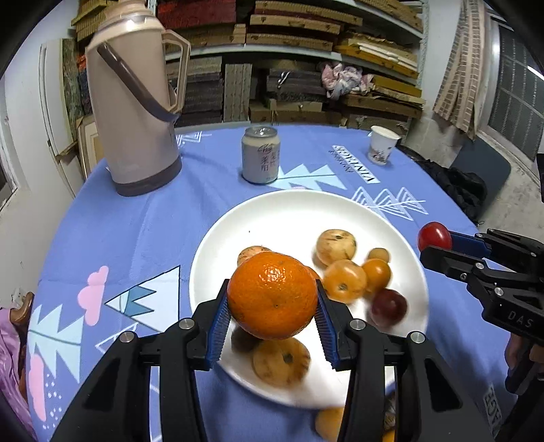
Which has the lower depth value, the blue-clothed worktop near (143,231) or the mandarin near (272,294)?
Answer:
mandarin
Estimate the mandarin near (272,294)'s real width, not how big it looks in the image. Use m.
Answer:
0.045
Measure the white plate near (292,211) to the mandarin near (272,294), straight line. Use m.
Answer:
0.203
